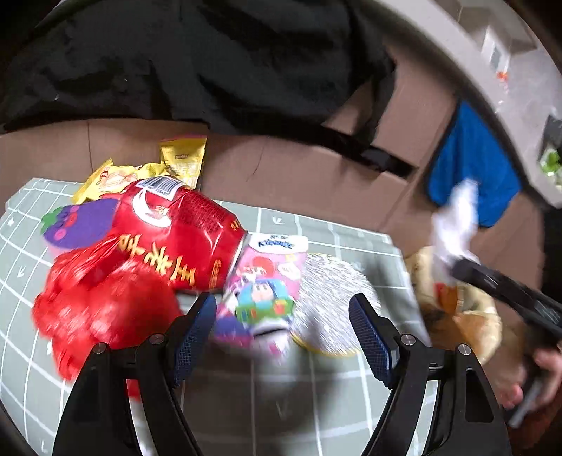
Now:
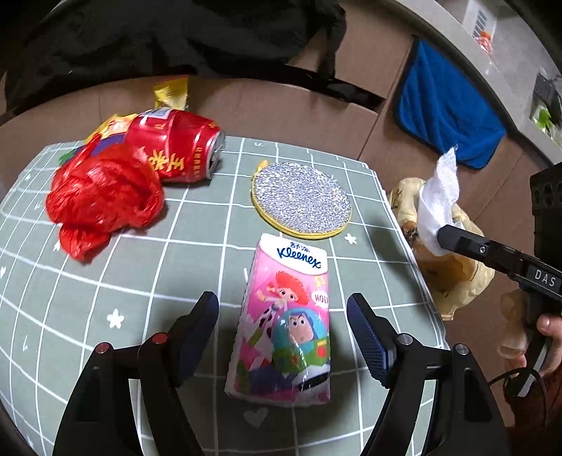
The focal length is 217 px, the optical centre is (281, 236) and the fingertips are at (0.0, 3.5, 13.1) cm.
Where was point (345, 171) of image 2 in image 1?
[371, 254]
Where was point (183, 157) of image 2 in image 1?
[194, 268]
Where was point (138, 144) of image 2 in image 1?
[133, 230]
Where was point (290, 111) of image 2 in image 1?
[315, 177]
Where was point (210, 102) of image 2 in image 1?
[222, 160]
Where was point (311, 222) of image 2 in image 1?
[335, 335]
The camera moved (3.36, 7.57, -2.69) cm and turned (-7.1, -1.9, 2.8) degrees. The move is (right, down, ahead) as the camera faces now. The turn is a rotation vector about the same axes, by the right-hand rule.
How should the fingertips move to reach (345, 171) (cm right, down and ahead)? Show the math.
Match in image 1: (371, 254)
Lens distortion: too large to triangulate
Estimated depth ≈ 28.8 cm
Right of the camera ≈ 9.0 cm
Down from the camera ≈ -9.4 cm
Offset = (right, down, depth) − fingertips = (9.0, -9.4, 28.8) − (0.0, 3.5, 13.1) = (9.0, -12.9, 15.7) cm
Would the fingertips close on that exact spot? no
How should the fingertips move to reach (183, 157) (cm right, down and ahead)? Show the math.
Match in image 1: (194, 268)
Lens distortion: too large to triangulate
Estimated depth ≈ 17.6 cm
Right of the camera ≈ -9.1 cm
Down from the camera ≈ -7.3 cm
Offset = (right, down, depth) − fingertips = (-9.1, -7.3, 17.6) − (0.0, 3.5, 13.1) = (-9.1, -10.8, 4.5) cm
Would the fingertips close on that exact spot? no
